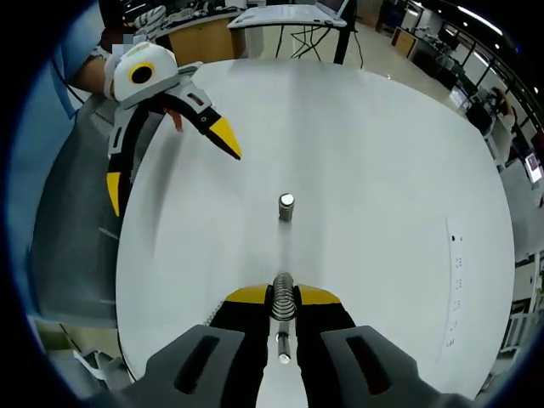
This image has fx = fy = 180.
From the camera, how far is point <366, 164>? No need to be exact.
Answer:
25 cm
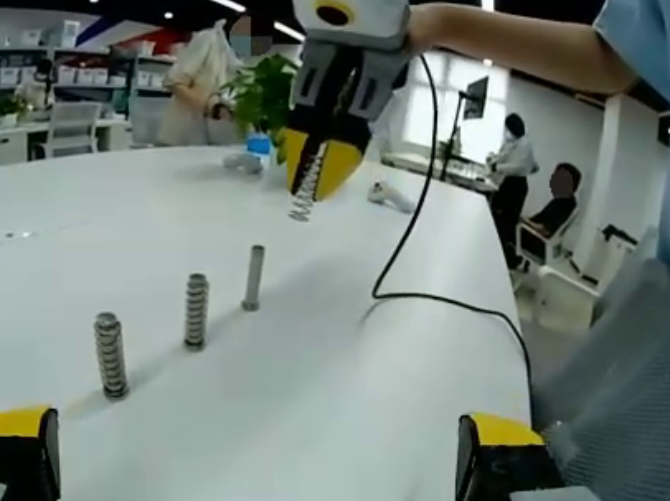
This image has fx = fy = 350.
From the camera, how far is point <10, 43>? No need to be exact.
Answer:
269 cm
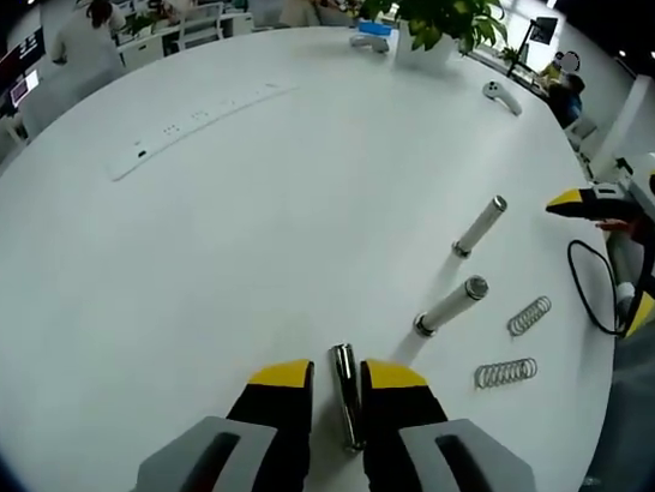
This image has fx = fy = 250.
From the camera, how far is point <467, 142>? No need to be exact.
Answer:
30 cm
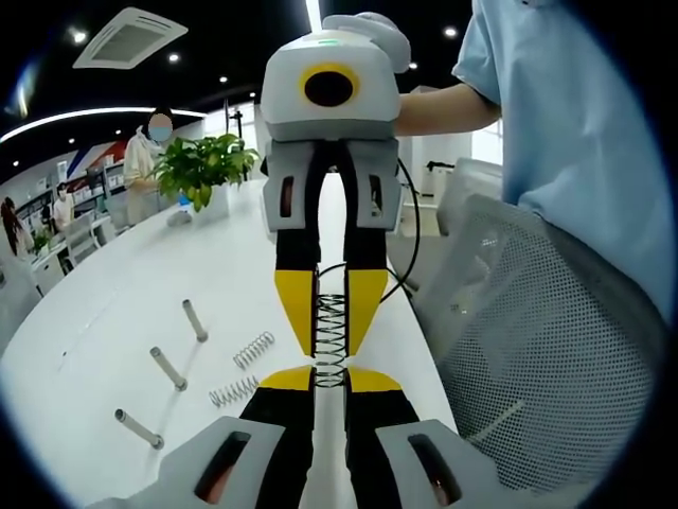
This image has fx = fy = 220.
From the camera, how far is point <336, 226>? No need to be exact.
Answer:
57 cm
